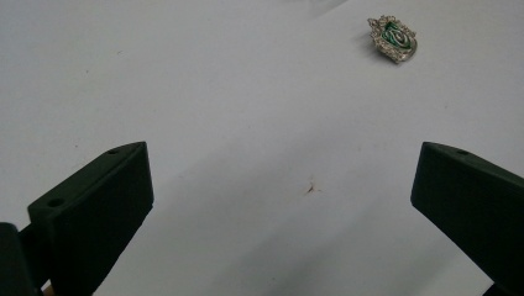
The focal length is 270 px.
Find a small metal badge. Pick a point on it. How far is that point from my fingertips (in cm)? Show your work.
Where the fingertips would meet: pixel (284, 165), depth ~ 11.4 cm
Small metal badge: pixel (392, 35), depth ~ 18.9 cm
Forward = object depth - fingertip depth = 18.9 - 11.4 = 7.5 cm
Right of the fingertips ~ 8.3 cm
Down from the fingertips ~ -8.8 cm
Straight-line distance = sqrt(forward**2 + right**2 + down**2) = sqrt(7.5**2 + 8.3**2 + (-8.8)**2) = 14.2 cm
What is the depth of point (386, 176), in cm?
15.1
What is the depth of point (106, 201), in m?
0.070
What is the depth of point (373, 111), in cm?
17.2
